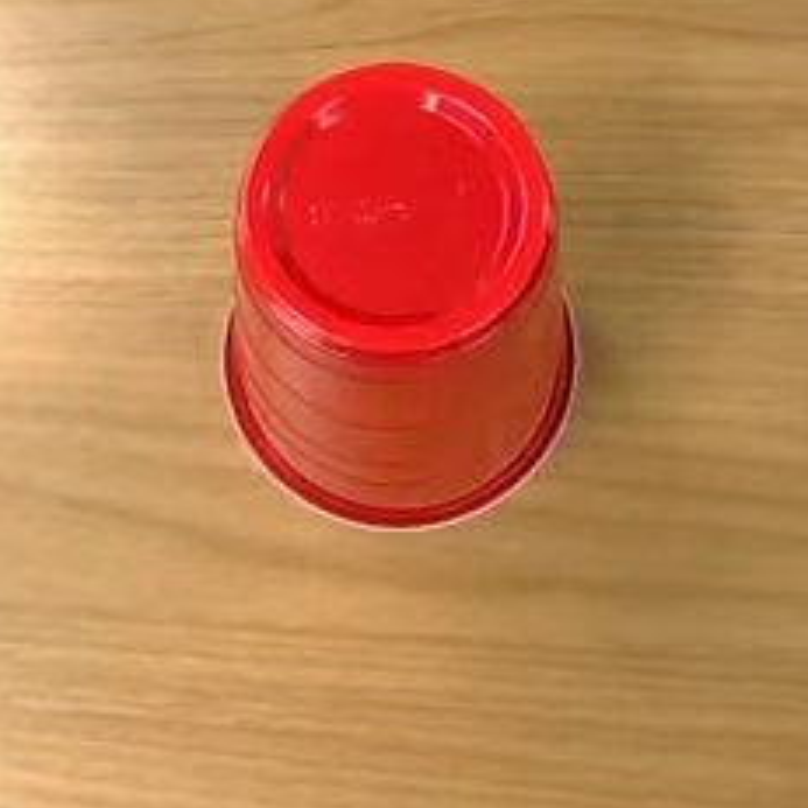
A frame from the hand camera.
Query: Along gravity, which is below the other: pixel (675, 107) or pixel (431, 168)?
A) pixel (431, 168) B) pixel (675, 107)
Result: B)
